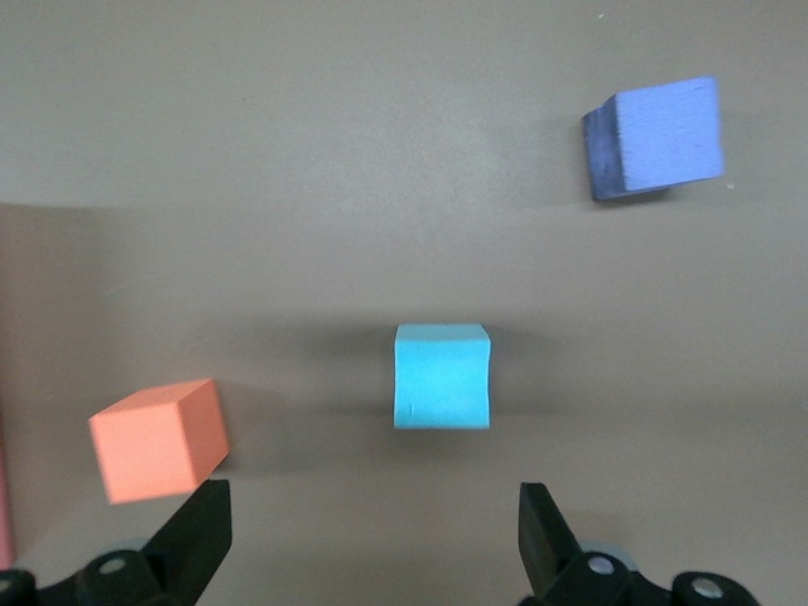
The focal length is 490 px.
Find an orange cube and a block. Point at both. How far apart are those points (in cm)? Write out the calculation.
Orange cube: at (159, 441), depth ≈ 32.0 cm
Block: at (441, 374), depth ≈ 31.0 cm
Difference in the image plane ≈ 19.0 cm
Depth difference = 32.0 − 31.0 = 1.0 cm
Straight-line distance = √(difference in the image plane² + depth difference²) = √(19.0² + 1.0²) = 19.0 cm
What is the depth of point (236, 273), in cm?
36.4
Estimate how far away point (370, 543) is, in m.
0.392
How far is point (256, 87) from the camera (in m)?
0.346
